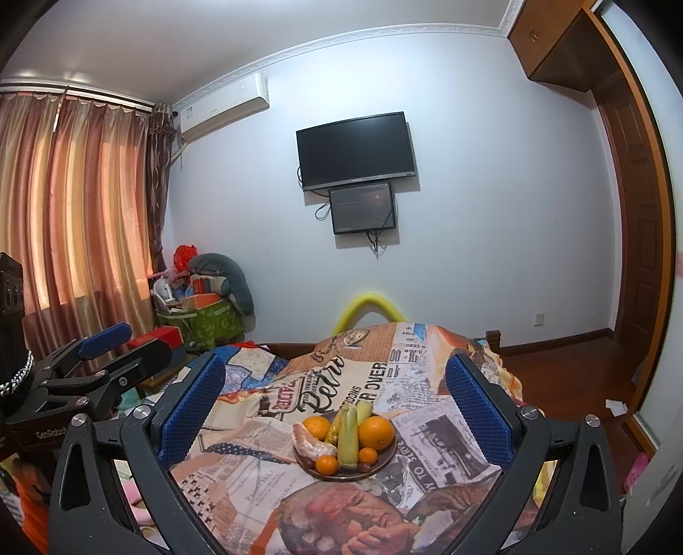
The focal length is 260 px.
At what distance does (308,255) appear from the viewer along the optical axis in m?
1.80

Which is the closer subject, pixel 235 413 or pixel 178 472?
pixel 178 472

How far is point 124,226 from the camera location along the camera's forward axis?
1.50 metres

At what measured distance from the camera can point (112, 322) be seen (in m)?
1.39

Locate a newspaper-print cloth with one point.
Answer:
[239,478]

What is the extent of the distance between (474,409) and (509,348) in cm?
195.5

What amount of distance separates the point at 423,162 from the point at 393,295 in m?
0.89

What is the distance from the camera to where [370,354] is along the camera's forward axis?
0.80m

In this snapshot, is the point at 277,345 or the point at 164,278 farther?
the point at 164,278

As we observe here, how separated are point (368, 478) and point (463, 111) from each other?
1941 mm

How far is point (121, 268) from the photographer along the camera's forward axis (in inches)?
57.63

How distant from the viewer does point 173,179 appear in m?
1.99

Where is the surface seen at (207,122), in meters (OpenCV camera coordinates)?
(-1.028, -1.307, 1.674)

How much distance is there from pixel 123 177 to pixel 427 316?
2.54 metres

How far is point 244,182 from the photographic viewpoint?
5.957 ft

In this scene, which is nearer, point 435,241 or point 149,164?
point 435,241

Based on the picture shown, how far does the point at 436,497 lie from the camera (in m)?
0.28

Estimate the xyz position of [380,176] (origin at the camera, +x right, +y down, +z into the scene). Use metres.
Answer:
(0.281, -0.647, 1.504)
